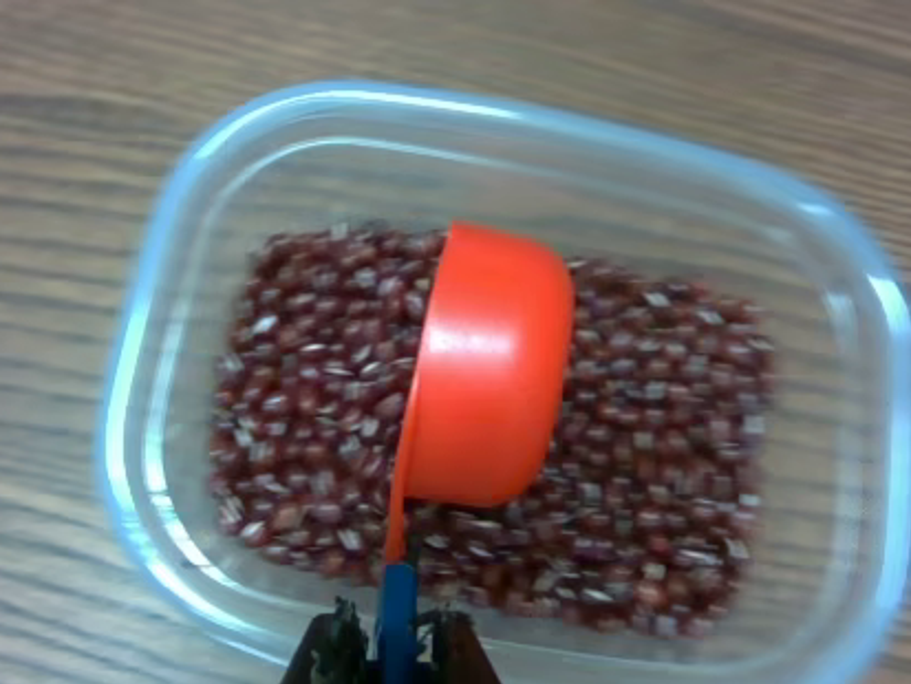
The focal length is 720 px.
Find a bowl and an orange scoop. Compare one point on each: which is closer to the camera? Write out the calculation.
Bowl: pixel (340, 153), depth ≈ 15.7 cm
Orange scoop: pixel (492, 360), depth ≈ 13.7 cm
Depths: 13.7 < 15.7
Answer: orange scoop
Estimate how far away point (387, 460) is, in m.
0.164
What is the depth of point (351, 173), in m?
0.165
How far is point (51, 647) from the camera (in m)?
0.191
